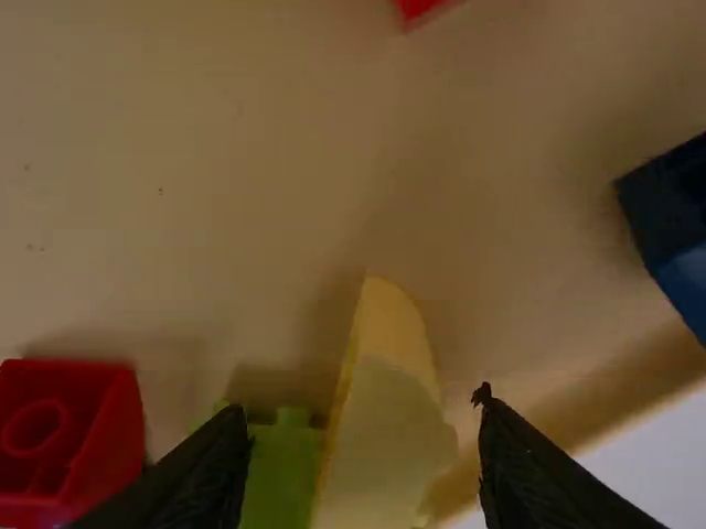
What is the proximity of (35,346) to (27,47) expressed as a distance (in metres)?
0.072

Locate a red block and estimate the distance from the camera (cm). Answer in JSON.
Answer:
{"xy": [72, 435], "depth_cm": 9.9}

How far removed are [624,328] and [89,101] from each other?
129 millimetres

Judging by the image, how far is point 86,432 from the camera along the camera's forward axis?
100 mm

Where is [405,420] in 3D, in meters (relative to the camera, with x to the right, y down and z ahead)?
(0.008, 0.027, 0.076)

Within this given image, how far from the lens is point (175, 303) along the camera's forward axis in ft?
0.343

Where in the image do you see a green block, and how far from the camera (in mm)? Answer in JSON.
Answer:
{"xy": [276, 474], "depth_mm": 101}

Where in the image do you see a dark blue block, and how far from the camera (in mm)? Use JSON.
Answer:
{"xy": [673, 220], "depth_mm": 69}

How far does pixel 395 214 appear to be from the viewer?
0.309ft

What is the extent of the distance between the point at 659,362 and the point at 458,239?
58mm

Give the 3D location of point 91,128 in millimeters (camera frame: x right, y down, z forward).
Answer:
(-57, -30, 90)

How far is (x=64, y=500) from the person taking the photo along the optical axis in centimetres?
8.9

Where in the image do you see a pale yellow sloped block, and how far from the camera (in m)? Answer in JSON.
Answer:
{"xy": [386, 441], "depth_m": 0.077}

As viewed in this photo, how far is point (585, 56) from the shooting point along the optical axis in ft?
0.266

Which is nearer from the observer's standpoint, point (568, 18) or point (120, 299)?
point (568, 18)

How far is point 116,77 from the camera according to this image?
0.086 m

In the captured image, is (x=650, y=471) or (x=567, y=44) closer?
(x=567, y=44)

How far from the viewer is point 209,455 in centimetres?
7.1

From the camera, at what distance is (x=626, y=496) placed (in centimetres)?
12.5
